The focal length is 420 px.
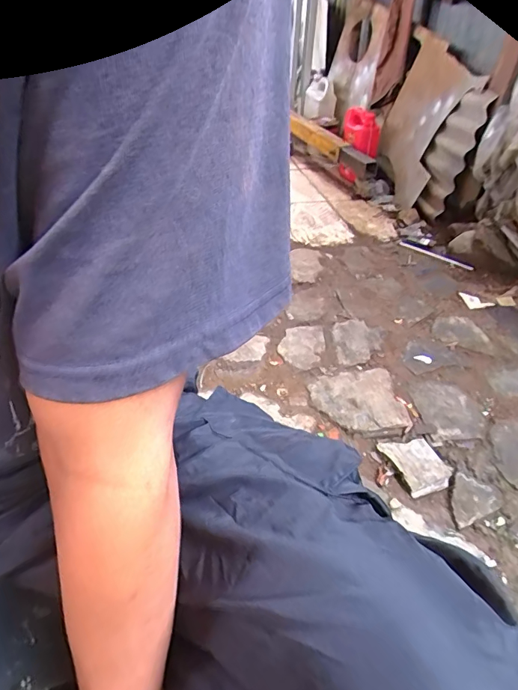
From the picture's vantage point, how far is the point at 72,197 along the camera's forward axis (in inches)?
6.16

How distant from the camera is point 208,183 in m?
0.18

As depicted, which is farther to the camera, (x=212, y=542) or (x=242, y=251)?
(x=212, y=542)

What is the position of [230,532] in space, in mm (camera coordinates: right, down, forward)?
(-18, 118, 267)

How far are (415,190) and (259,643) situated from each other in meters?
1.50

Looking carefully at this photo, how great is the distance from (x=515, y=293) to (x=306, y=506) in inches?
43.98

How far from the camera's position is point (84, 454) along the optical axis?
8.05 inches

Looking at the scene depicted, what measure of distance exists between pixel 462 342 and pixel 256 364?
529 mm

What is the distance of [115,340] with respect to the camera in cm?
18.2

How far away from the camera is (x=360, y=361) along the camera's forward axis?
99.5 cm

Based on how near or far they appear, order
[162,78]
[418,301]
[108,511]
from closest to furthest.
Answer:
[162,78], [108,511], [418,301]

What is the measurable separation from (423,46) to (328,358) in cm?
115.8

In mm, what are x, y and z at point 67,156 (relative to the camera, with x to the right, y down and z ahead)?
(-68, -68, 152)

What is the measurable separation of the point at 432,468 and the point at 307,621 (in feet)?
2.19

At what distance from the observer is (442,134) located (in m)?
1.32

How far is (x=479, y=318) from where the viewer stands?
1.12 m

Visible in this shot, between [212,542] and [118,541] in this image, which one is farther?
[212,542]

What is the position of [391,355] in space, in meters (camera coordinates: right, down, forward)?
(0.319, 0.026, 1.025)

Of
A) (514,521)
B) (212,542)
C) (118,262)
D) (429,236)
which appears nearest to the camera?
(118,262)

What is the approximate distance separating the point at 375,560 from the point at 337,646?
4.6 centimetres

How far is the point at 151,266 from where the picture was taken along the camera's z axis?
17.5 centimetres

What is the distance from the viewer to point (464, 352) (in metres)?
1.04

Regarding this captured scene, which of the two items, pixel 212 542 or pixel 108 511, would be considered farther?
pixel 212 542
